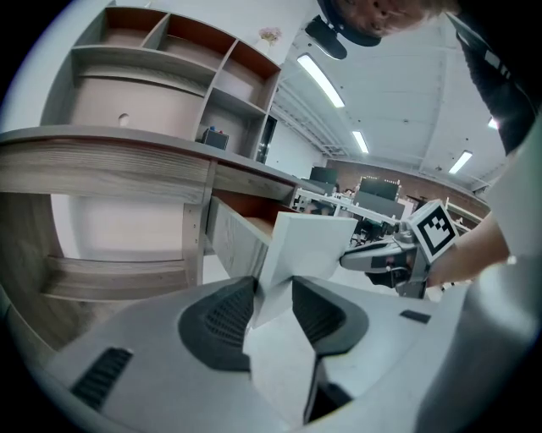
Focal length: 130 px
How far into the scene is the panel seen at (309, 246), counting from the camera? 11.2 centimeters.
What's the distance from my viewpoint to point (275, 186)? 28.4 centimeters.
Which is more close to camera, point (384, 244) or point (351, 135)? Point (384, 244).
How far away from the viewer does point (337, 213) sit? 216.1 centimeters.
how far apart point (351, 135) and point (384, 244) 417.6 centimeters.
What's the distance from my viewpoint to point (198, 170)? 16.3 centimeters.
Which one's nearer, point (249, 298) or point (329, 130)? Point (249, 298).
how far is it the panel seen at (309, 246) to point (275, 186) 19.9 centimeters.
